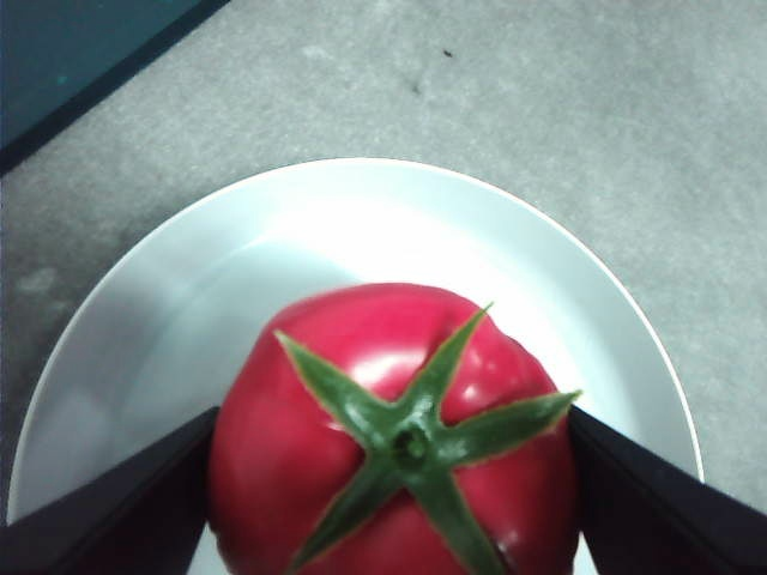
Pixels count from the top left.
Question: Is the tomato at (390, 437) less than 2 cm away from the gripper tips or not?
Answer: No

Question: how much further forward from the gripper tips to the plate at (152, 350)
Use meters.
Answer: 0.037 m

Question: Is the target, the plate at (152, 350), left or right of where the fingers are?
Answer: Left

